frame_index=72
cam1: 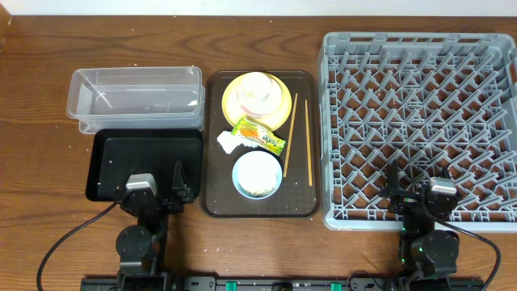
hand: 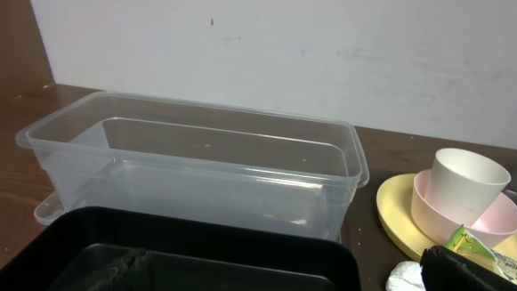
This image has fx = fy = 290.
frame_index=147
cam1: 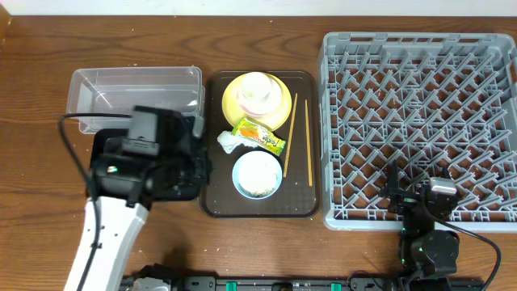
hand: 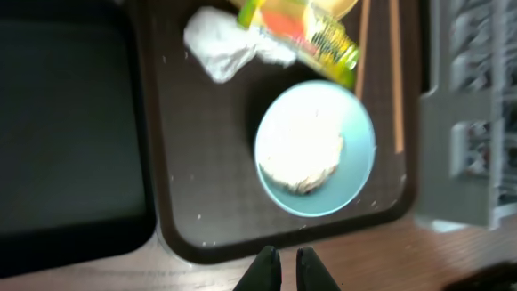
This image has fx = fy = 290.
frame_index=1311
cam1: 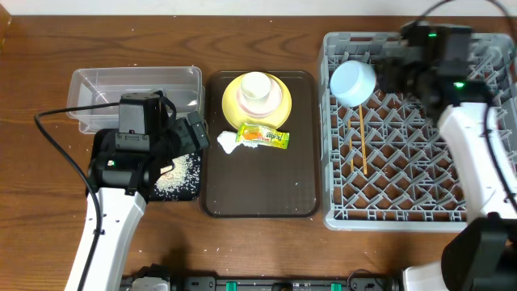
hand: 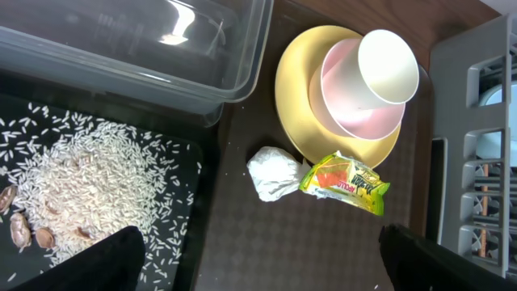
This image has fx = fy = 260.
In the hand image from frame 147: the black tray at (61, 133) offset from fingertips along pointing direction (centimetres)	14
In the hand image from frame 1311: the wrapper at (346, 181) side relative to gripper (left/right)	right
